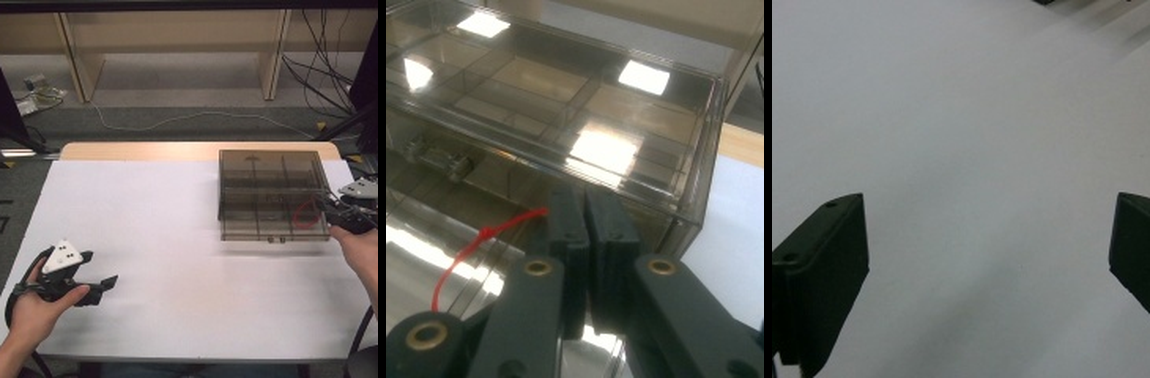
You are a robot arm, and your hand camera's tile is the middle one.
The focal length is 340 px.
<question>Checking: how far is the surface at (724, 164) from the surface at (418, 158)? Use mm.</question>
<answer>281 mm.</answer>
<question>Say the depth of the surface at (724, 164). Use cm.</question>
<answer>33.8 cm.</answer>
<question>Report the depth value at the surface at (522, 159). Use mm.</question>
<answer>148 mm.</answer>
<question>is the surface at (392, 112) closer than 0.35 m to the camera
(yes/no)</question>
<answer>Yes.</answer>
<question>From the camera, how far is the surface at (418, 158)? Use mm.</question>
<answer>159 mm.</answer>
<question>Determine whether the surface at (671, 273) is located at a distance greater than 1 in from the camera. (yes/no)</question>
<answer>Yes.</answer>
